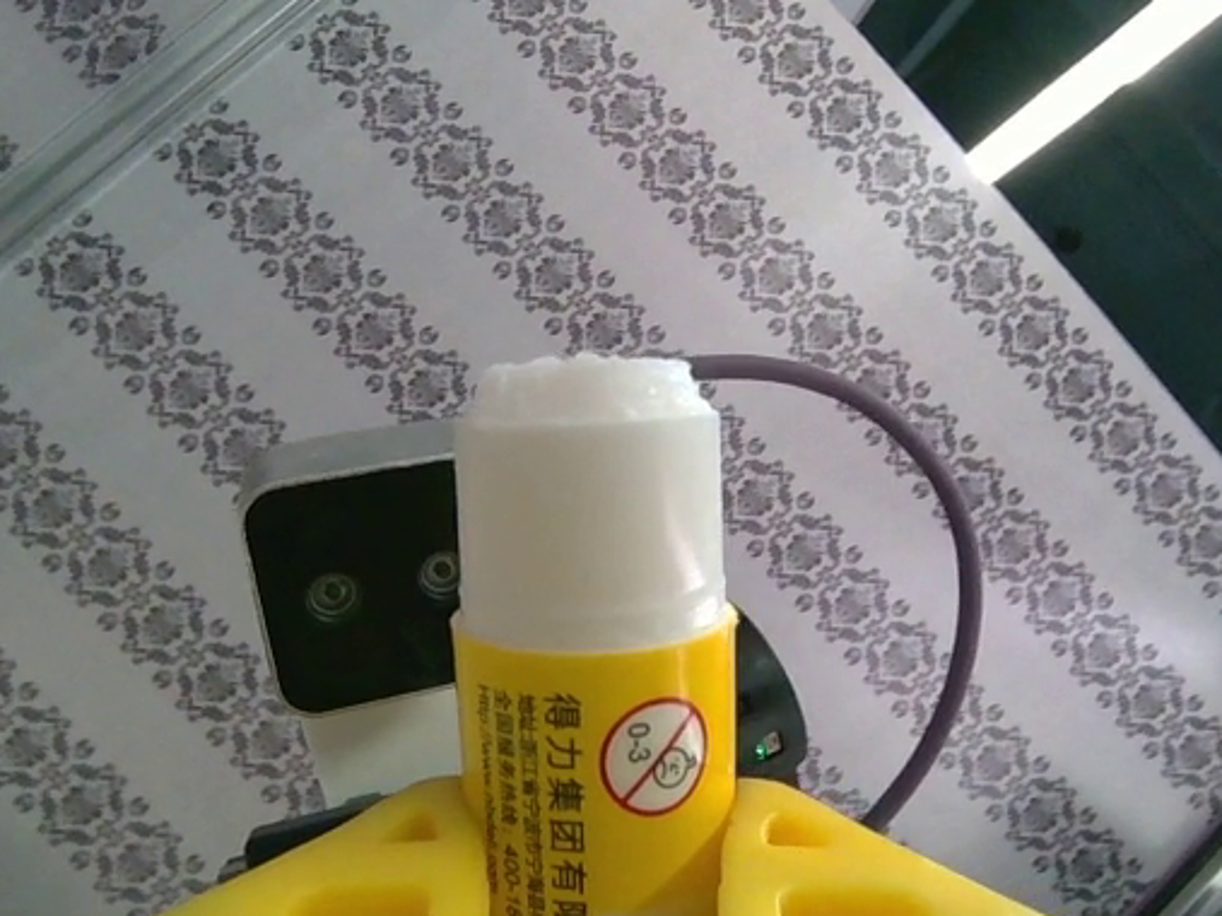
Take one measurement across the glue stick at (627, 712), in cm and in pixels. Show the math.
Real span ≈ 2.3 cm
Edge pixels: (461, 712), (733, 712)
Apparent span = 733 − 461 = 272 px
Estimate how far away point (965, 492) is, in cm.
77.7
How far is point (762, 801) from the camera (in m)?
0.09
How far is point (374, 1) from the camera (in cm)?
74.3
